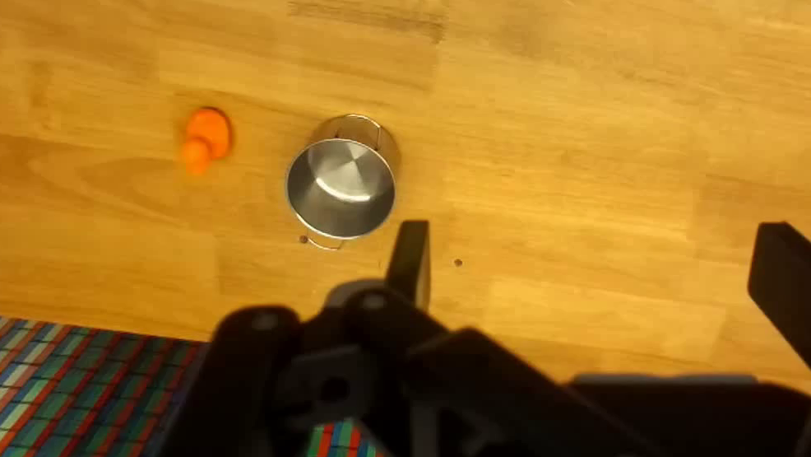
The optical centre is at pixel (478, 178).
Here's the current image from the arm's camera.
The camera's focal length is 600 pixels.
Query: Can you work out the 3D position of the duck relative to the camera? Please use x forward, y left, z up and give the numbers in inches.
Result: (20.9, 9.3, 1.6)
